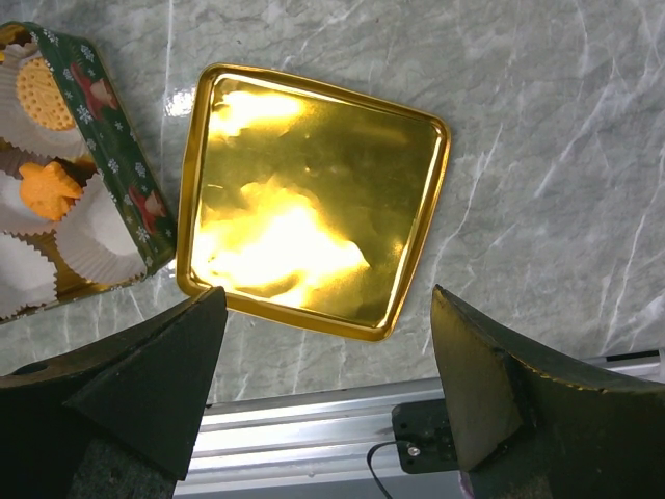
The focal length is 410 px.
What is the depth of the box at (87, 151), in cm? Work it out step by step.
True span ≈ 17.9 cm
Edge pixels: (87, 41), (87, 294)
Span in the image = 294 − 41 = 253 px
Distance = focal length × true span / span in the image = 410 × 17.9 / 253 = 29.0 cm
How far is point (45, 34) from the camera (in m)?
0.239
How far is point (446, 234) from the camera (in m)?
0.304
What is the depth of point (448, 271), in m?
0.312
